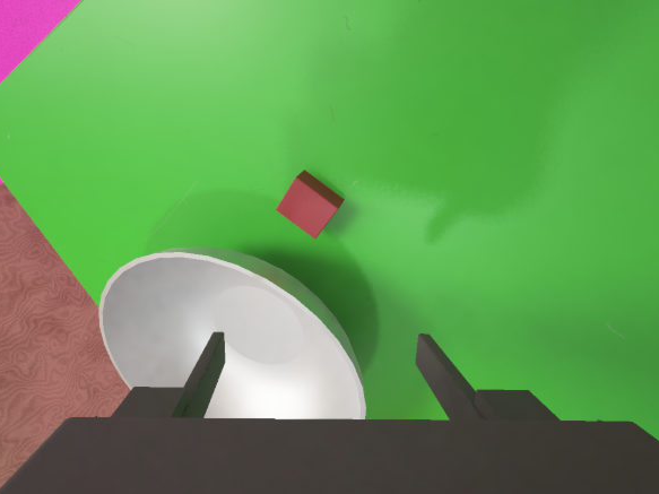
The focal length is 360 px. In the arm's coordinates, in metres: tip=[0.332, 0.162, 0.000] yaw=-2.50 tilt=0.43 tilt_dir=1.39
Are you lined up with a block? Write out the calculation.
Block: pixel (309, 204)
Going straight down, the gripper lands at: (360, 250)
Error right in the picture: about -0.029 m
Error up in the picture: about 0.033 m
Picture right, in the arm's axes = (cos(yaw), sin(yaw)) = (cos(-2.50), sin(-2.50)) = (-0.801, -0.598)
Picture up, in the arm's axes = (-sin(yaw), cos(yaw)) = (0.598, -0.801)
Move = error right * picture right + error up * picture up = -0.029 * (-0.801, -0.598) + 0.033 * (0.598, -0.801) = (0.043, -0.009) m
Goal = tip + move = (0.332, 0.162) + (0.043, -0.009) = (0.375, 0.153) m
Length of the move = sqrt(0.043^2 + (-0.009)^2) = 0.044 m
Lined up (within 0.02 m)? 0.044 >= 0.02, so no
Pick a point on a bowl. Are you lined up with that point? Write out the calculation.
Bowl: pixel (257, 327)
Going straight down, the gripper lands at: (360, 250)
Error right in the picture: about -0.073 m
Error up in the picture: about -0.080 m
Picture right, in the arm's axes = (cos(yaw), sin(yaw)) = (cos(-2.50), sin(-2.50)) = (-0.801, -0.598)
Picture up, in the arm's axes = (-sin(yaw), cos(yaw)) = (0.598, -0.801)
Move = error right * picture right + error up * picture up = -0.073 * (-0.801, -0.598) + (-0.080) * (0.598, -0.801) = (0.011, 0.108) m
Goal = tip + move = (0.332, 0.162) + (0.011, 0.108) = (0.343, 0.270) m
Length of the move = sqrt(0.011^2 + 0.108^2) = 0.109 m
Lined up (within 0.02 m)? 0.109 >= 0.02, so no
